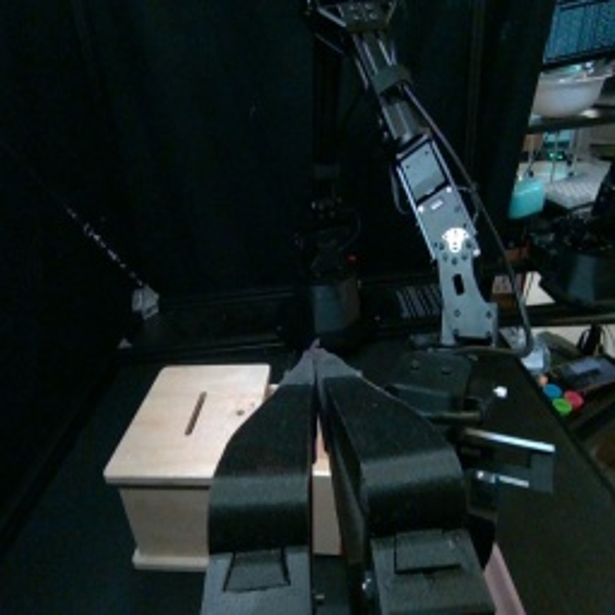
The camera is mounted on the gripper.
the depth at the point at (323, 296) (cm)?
64.7
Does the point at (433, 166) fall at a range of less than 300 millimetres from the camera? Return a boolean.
false
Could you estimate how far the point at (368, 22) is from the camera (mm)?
471
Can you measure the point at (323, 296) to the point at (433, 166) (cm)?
28.0
